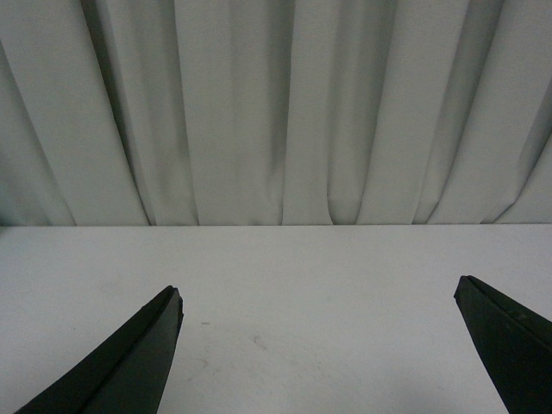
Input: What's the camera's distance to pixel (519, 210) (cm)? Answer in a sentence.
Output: The z-distance from the camera to pixel (519, 210) is 57.6 cm.
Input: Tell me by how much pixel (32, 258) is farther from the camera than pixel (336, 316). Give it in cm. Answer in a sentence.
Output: Pixel (32, 258) is farther from the camera than pixel (336, 316) by 10.0 cm.
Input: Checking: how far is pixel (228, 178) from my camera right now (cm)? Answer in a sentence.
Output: From where the picture was taken, pixel (228, 178) is about 52.9 cm away.
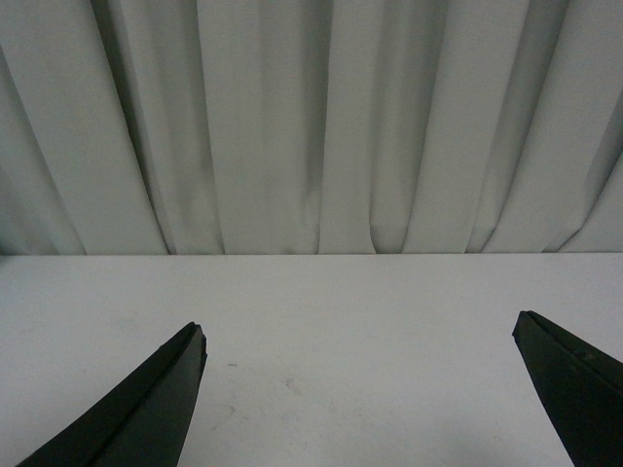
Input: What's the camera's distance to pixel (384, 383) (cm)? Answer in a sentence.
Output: The z-distance from the camera to pixel (384, 383) is 39.4 cm.
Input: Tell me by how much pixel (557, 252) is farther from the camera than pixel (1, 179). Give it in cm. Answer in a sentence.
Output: Pixel (557, 252) is farther from the camera than pixel (1, 179) by 8.1 cm.
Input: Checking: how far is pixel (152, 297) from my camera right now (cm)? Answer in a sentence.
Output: From where the picture was taken, pixel (152, 297) is about 51.6 cm away.
